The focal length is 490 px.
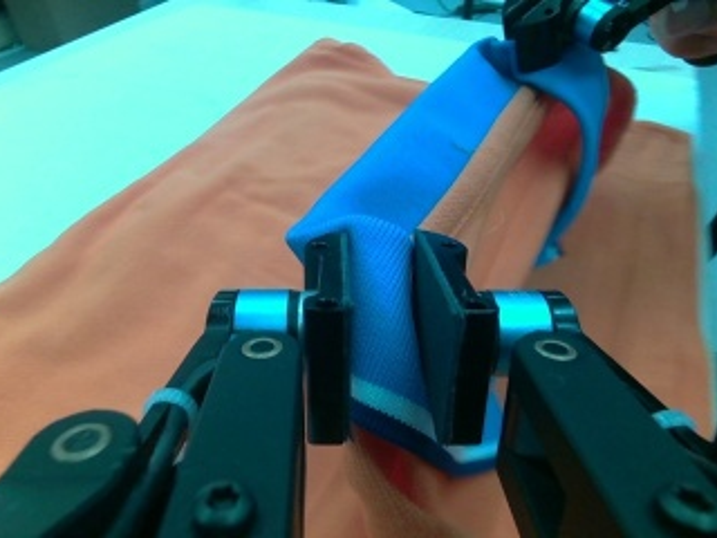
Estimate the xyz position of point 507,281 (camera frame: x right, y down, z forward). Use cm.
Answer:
(5.2, 0.4, 17.1)

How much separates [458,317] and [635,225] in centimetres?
21.1

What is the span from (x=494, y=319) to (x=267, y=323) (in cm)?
3.9

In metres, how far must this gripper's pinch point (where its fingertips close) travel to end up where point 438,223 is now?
0.030

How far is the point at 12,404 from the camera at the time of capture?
17.8 centimetres

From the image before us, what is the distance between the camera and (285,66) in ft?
1.277

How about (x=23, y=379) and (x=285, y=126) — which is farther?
(x=285, y=126)

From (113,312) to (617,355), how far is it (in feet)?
0.689

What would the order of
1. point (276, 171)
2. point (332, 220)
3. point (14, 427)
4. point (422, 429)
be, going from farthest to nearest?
point (276, 171) → point (14, 427) → point (332, 220) → point (422, 429)

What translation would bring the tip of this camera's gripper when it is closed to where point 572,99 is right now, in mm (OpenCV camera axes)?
(74, -70, 67)

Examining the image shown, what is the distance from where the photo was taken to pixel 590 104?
0.607 feet

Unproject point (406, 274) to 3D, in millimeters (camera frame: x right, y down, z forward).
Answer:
(10, 1, 106)

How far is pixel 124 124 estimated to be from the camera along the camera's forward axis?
0.340m

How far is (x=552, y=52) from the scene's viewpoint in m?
0.181

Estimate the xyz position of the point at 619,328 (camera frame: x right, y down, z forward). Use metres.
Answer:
(0.107, 0.024, 0.203)

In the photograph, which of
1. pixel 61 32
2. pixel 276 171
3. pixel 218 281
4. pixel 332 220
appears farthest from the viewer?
pixel 61 32

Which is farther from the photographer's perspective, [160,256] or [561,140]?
[160,256]

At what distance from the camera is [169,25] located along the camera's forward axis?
49.5 cm

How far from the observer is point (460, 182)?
0.471 feet

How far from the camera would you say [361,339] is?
98 millimetres

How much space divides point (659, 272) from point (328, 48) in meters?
0.294

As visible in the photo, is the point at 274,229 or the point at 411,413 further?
the point at 274,229

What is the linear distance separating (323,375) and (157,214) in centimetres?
20.3

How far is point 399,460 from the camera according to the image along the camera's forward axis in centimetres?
10.1

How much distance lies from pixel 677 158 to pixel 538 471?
292 mm

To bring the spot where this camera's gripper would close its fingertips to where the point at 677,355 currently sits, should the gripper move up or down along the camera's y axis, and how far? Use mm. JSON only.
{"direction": "down", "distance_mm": 26}

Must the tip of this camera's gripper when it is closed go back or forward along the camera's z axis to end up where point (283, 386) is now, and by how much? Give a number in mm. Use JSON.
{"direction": "back", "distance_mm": 48}
